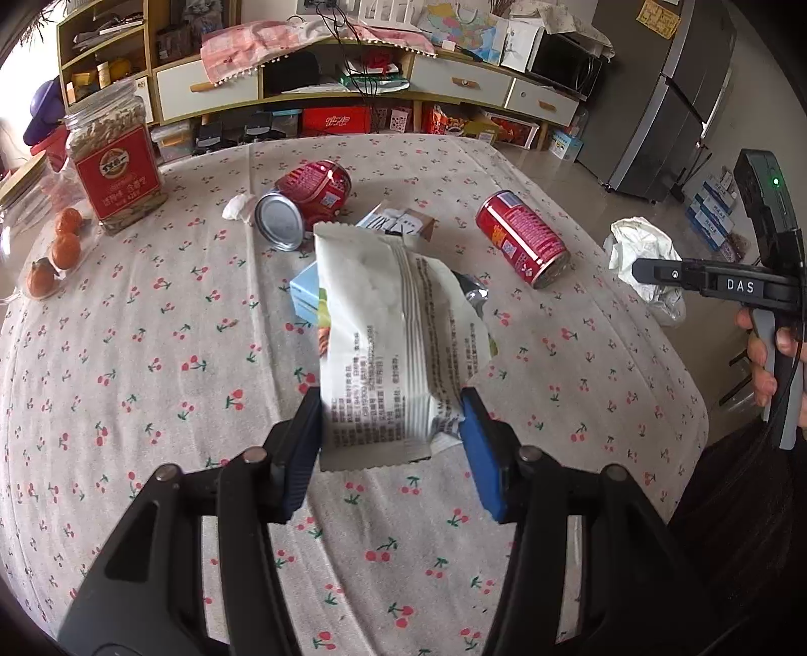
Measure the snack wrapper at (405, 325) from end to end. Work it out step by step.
Physical size ≈ 8.4 cm
Edge pixels: (404, 242), (408, 463)
Size in pixels = √((408 − 404)² + (463 − 242)²) = 221 px
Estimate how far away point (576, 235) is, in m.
0.341
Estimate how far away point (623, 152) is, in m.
1.113
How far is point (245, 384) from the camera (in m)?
0.171
